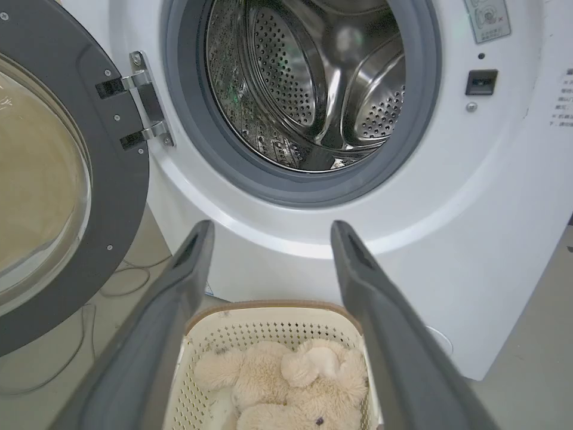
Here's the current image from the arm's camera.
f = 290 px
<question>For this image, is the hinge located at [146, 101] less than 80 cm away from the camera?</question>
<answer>Yes</answer>
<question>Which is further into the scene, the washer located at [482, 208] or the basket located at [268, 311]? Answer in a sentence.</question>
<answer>Of the washer located at [482, 208] and the basket located at [268, 311], the camera is farther from the basket.</answer>
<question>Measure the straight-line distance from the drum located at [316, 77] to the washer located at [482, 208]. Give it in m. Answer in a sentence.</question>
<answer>Between the drum located at [316, 77] and the washer located at [482, 208], the distance is 0.490 m.</answer>
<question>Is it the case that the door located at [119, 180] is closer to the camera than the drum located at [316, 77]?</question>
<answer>Yes</answer>
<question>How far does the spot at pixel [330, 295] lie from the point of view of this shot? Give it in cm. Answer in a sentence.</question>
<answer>The range from the camera to the spot at pixel [330, 295] is 49.5 cm.</answer>
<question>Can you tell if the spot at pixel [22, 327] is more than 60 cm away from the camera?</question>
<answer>No</answer>
